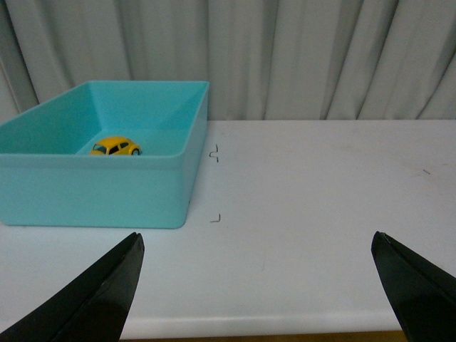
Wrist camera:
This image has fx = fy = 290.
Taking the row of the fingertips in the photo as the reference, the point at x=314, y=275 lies below it.
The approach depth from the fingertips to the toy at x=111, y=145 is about 362 mm.
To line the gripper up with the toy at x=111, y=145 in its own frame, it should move 204 mm to the left and 127 mm down.
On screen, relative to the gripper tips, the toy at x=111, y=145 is higher.
